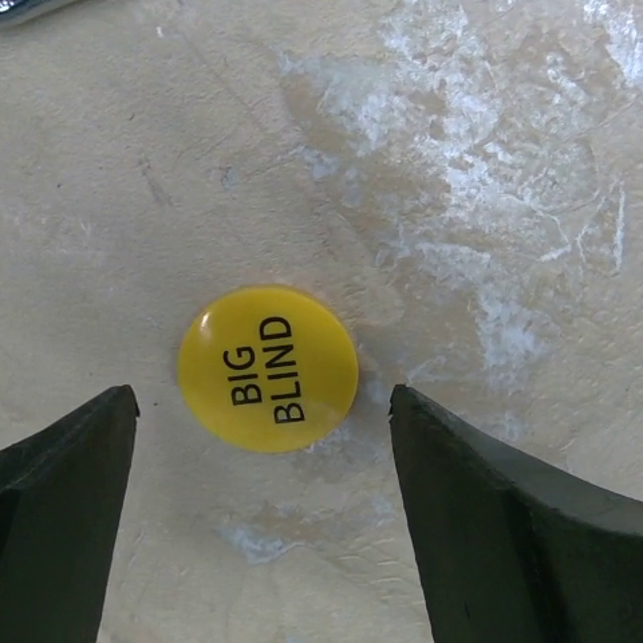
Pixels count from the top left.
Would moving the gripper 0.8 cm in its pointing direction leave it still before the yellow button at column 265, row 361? yes
